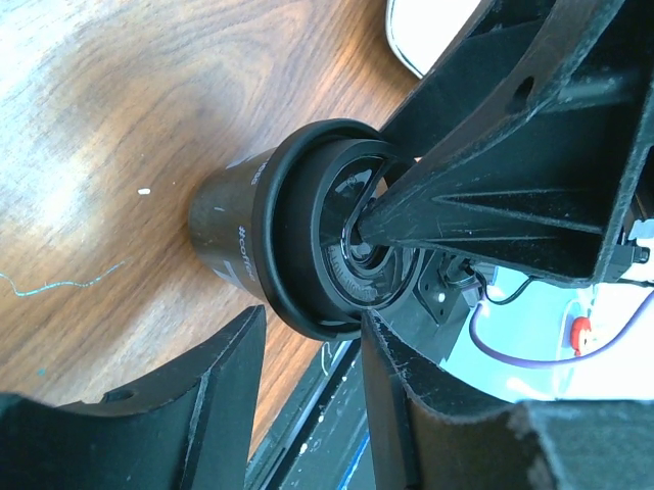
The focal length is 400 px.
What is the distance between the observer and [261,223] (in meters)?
0.14

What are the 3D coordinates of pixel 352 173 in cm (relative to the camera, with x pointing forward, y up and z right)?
(14.9, 2.8, 0.7)

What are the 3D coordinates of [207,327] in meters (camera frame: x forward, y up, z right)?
(0.225, -0.045, -0.071)

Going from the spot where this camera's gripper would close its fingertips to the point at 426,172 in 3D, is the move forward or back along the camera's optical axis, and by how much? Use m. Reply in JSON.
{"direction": "back", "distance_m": 0.024}

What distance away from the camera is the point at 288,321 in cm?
14.5

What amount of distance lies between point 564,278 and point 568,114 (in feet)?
0.17

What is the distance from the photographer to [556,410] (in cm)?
3.4

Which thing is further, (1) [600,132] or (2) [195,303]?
(2) [195,303]

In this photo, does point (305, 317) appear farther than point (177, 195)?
No

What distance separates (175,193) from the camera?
206 mm

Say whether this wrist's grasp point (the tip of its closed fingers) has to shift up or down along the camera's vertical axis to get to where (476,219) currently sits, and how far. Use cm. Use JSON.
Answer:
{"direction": "up", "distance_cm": 3.4}

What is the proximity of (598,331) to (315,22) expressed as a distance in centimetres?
81.1

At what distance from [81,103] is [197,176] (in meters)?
0.06

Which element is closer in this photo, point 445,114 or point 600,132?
point 600,132

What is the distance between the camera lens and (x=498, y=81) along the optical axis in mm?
147

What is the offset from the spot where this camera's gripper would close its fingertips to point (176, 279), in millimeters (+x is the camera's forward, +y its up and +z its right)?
(62, 8, -75)

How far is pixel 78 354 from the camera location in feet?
0.59

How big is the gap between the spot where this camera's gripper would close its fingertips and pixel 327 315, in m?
0.006

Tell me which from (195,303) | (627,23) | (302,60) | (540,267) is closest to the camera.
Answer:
(627,23)

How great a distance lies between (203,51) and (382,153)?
123 millimetres

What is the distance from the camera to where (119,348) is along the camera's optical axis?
0.19 meters

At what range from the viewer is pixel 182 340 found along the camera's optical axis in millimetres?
215

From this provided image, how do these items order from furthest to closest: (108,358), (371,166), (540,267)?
(108,358), (371,166), (540,267)

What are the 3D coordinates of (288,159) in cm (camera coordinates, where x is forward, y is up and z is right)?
(14.0, 3.1, -1.6)

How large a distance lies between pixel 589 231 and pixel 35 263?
0.672 ft

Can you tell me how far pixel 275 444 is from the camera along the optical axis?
270mm

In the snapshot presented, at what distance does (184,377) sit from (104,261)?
129 millimetres
